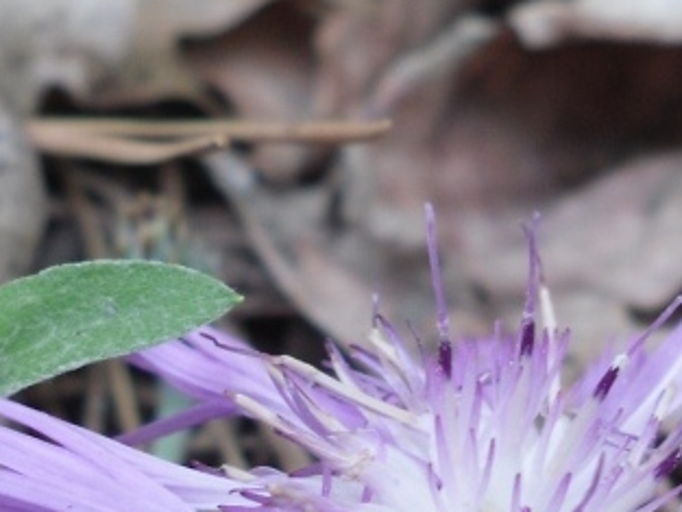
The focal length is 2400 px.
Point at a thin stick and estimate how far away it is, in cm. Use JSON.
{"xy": [179, 136], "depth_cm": 14.4}
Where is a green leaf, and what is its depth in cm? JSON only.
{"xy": [27, 358], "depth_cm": 10.1}
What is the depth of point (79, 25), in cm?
14.7
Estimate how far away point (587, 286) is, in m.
0.15
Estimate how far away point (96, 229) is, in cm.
14.1
